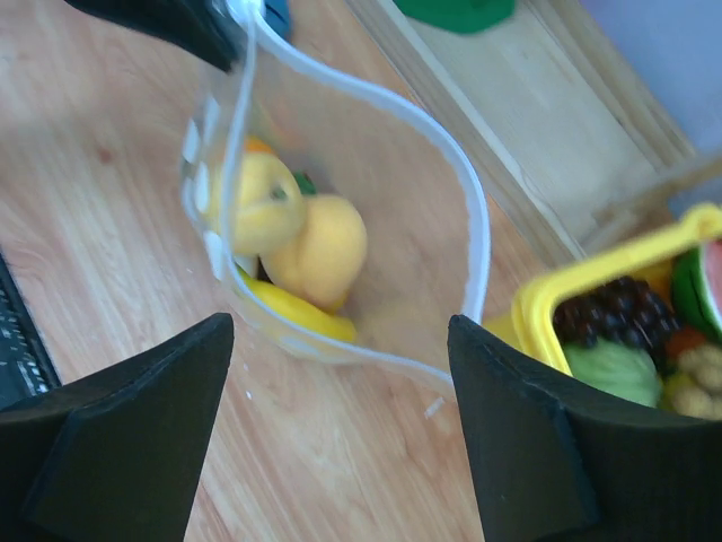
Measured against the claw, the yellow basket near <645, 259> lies right.
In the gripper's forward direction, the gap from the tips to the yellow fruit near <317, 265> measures 0.114 m.
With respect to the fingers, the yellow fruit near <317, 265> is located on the left.
